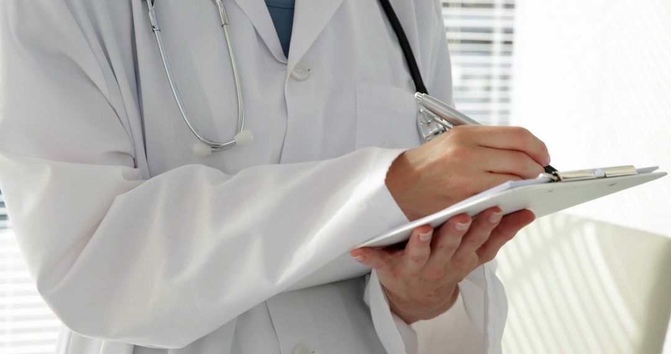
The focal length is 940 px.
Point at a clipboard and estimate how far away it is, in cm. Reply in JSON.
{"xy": [503, 198], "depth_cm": 64.7}
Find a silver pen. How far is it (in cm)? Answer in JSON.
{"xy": [452, 115], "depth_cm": 84.3}
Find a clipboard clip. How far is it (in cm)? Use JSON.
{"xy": [589, 174], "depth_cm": 69.3}
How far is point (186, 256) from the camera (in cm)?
78.6
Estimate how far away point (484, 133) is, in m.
0.713
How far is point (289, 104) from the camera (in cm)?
89.8
